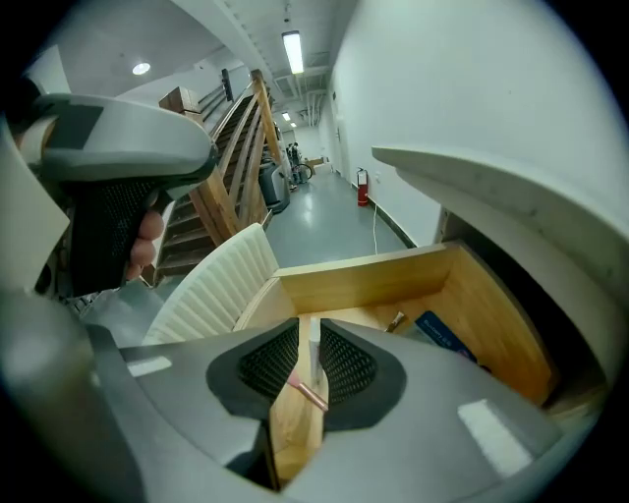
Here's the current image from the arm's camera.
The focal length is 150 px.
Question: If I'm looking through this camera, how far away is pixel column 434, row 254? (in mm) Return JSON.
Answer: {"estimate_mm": 170}

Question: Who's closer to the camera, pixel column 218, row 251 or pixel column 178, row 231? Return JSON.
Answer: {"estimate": "pixel column 218, row 251"}

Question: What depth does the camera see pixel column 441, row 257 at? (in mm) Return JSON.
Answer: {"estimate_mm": 171}

